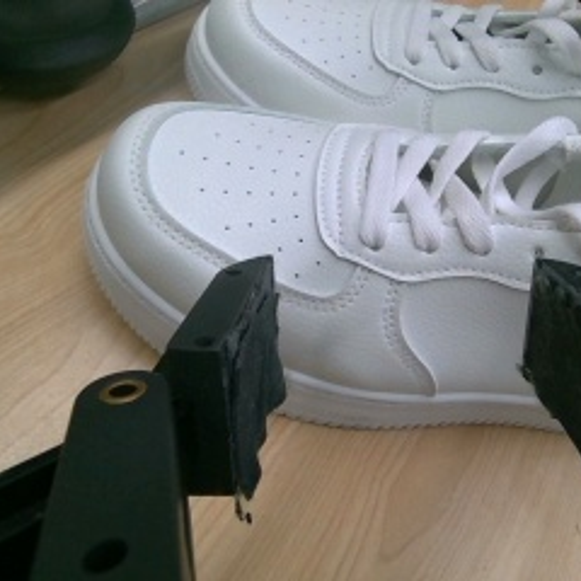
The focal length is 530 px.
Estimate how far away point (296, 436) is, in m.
0.19
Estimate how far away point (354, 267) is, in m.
0.16
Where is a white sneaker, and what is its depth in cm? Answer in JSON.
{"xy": [228, 185], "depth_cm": 16.4}
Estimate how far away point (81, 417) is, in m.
0.07
